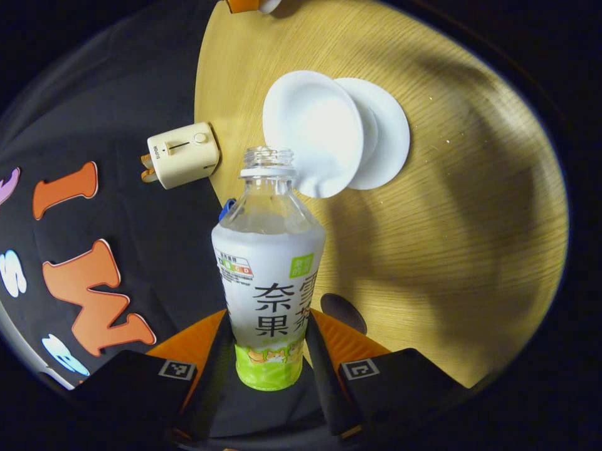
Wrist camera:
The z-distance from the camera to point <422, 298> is 15.0 cm.
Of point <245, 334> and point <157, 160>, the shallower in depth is point <245, 334>.
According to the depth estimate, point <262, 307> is 8.4 cm from the camera.
